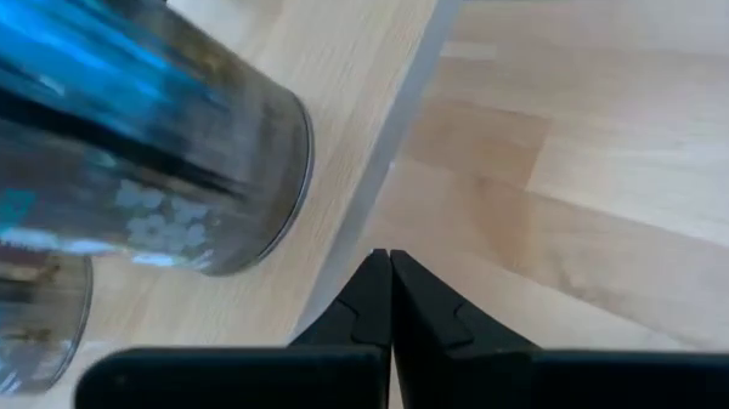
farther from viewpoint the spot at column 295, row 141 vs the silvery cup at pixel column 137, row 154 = the spot at column 295, row 141
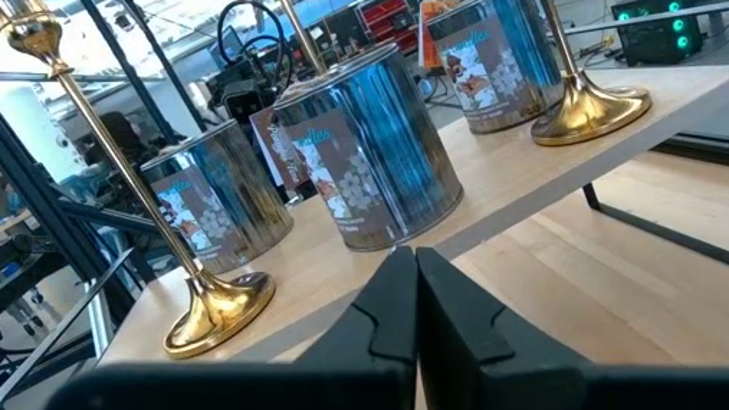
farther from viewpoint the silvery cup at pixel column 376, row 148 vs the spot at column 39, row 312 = the spot at column 39, row 312
